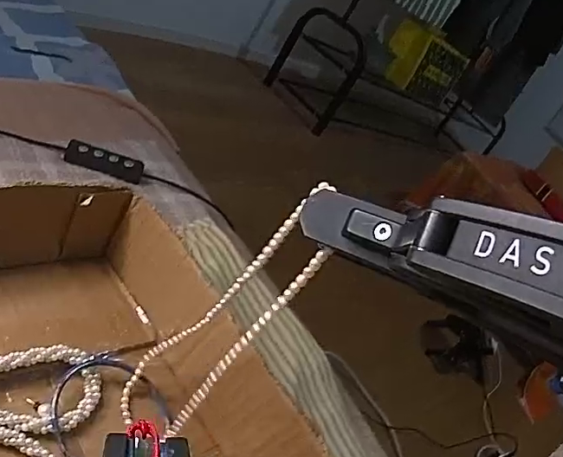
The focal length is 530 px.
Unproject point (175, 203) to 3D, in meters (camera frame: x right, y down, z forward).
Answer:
(-0.092, -0.022, 0.464)

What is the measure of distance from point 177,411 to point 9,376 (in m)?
0.099

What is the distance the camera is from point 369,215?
0.171 metres

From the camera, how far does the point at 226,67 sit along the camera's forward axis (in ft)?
6.402

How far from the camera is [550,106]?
2.901 meters

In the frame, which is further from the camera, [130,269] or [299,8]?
[299,8]

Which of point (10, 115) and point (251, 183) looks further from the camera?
point (251, 183)

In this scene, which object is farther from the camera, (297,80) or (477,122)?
(477,122)

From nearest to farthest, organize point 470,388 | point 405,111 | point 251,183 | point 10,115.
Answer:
point 10,115, point 470,388, point 251,183, point 405,111

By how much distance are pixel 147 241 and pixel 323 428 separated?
0.582ft

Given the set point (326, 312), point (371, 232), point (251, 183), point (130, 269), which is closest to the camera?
point (371, 232)

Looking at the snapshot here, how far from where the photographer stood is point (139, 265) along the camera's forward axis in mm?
334

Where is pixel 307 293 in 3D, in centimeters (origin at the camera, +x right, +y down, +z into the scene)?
(5.5, 13.1, 109.5)

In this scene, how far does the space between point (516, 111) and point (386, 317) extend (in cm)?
239.1

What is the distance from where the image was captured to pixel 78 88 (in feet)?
1.818

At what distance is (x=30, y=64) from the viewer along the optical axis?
22.47 inches

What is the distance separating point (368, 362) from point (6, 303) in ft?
2.799

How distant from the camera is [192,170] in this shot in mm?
1234

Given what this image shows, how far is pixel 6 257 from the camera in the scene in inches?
11.63

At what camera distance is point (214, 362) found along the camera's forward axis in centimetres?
29.8

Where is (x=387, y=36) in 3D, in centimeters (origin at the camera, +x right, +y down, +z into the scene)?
(50.2, -84.7, 224.4)

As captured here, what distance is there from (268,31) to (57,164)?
6.163 feet

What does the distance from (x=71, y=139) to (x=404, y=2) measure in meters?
1.721
